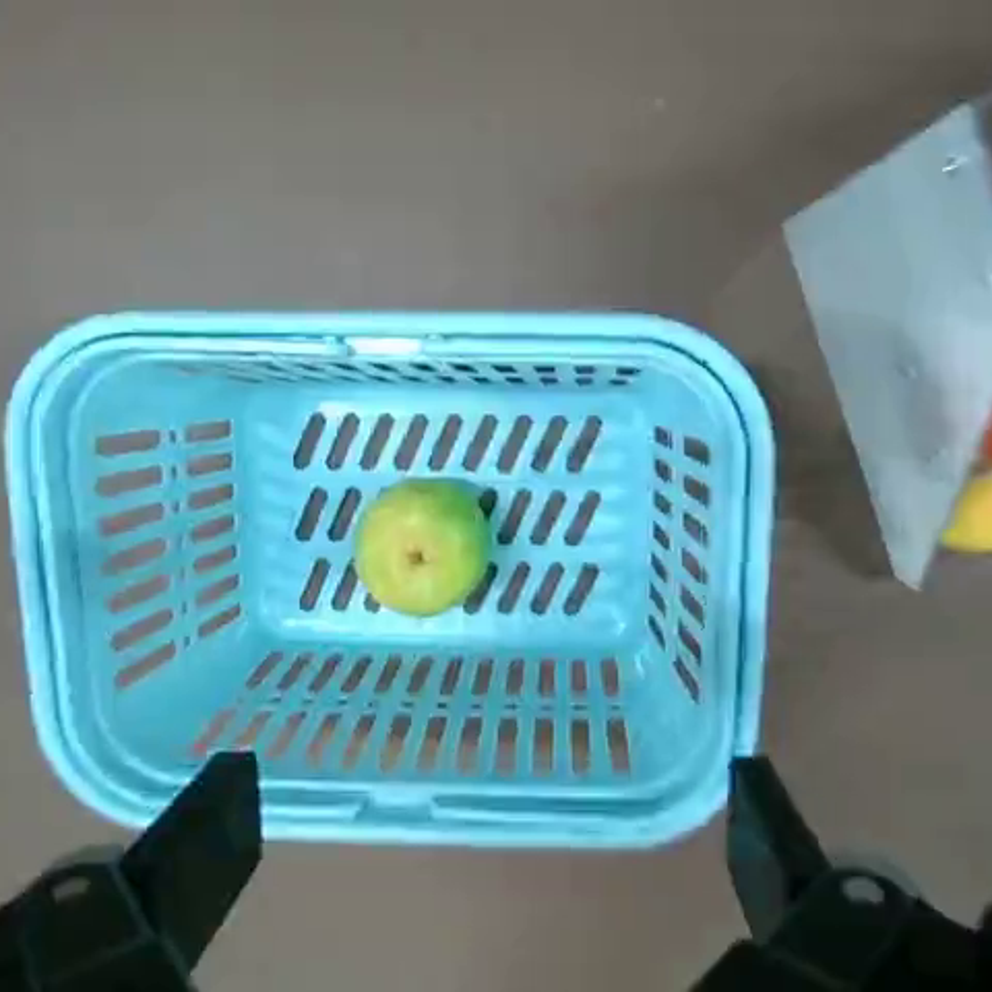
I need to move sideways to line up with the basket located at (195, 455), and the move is 19.4 cm to the left.
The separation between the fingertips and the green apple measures 30.1 cm.
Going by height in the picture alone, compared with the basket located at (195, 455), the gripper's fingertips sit lower.
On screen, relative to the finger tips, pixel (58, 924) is lower.
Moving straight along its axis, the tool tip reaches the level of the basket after 30.4 cm.
